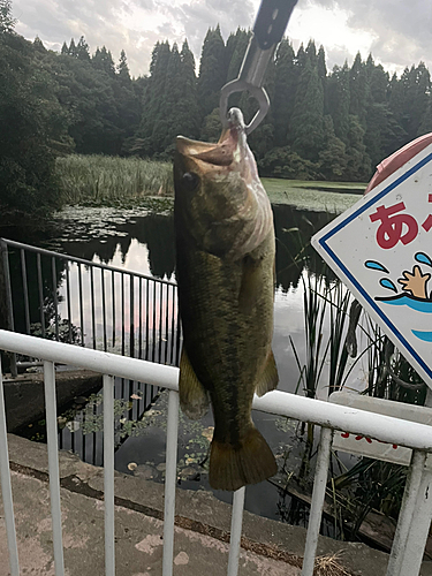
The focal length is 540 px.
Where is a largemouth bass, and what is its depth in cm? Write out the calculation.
Location: (226, 298)
Edge pixels: (233, 108), (236, 489)
Size in pixels = √((236 - 233)² + (489 - 108)²) = 381 px
Real size ≈ 36.1 cm
Depth = focal length · real size / size in pixels = 540 · 36.1 / 381 = 51.2 cm
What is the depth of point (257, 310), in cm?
52.1
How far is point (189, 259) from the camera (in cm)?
50.6
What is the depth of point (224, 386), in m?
0.552
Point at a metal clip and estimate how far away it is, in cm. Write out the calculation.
Location: (249, 84)
Edge pixels: (245, 133), (254, 36)
Size in pixels = √((254 - 245)² + (133 - 36)²) = 97 px
Real size ≈ 8.5 cm
Depth = focal length · real size / size in pixels = 540 · 8.5 / 97 = 47.3 cm
